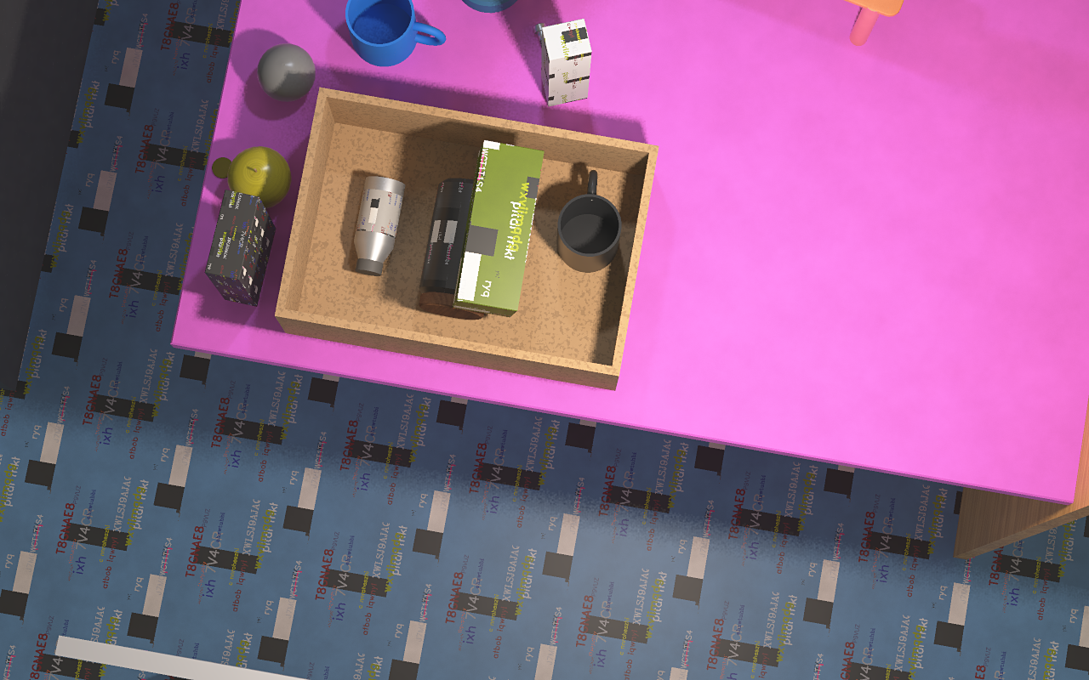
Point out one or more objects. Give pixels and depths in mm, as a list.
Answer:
- bottle (377, 223): 2717 mm
- mug (589, 230): 2759 mm

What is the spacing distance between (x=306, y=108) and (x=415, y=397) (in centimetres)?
81.9

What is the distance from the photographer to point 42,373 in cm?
352.5

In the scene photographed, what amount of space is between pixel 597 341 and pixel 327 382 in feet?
2.852

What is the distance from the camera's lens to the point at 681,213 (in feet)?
9.088

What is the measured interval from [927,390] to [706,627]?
840mm

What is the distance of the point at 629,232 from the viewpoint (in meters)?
2.763

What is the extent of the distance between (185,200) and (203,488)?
1.404 feet

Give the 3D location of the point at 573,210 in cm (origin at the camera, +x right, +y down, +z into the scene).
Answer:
(3.3, -14.6, 272.0)

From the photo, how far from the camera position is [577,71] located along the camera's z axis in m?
2.663

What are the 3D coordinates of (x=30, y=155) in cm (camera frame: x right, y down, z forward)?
(-71.6, -25.7, 336.4)

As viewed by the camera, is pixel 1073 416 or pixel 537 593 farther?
pixel 537 593

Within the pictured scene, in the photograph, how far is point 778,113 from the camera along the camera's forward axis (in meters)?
2.789

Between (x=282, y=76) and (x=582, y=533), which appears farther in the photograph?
(x=582, y=533)

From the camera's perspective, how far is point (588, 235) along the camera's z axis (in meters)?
2.758

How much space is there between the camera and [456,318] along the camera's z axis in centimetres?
274.7

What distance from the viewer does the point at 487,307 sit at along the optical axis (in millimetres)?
2593
